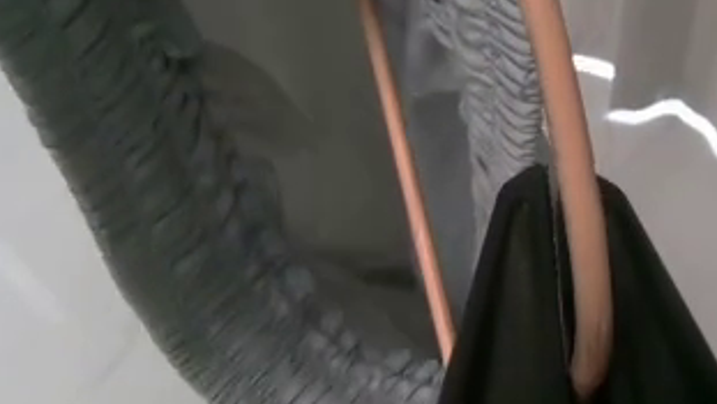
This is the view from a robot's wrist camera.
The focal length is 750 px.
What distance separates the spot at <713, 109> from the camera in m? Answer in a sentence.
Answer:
That's 1.36 metres.
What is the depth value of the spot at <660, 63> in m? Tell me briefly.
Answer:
Somewhere near 1.39 metres.
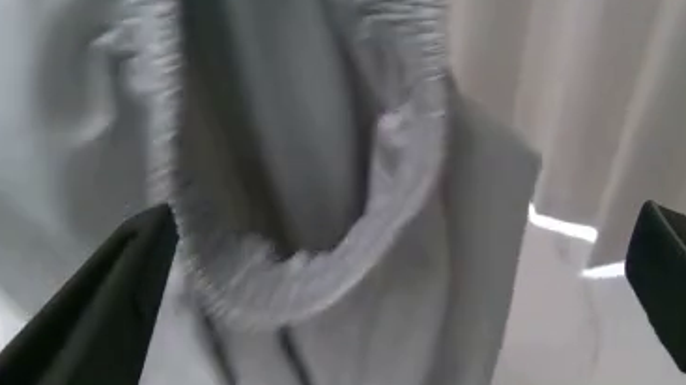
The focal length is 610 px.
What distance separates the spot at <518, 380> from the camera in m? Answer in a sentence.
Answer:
That's 1.17 metres.
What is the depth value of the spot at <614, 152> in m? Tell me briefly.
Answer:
Somewhere near 1.25 metres.
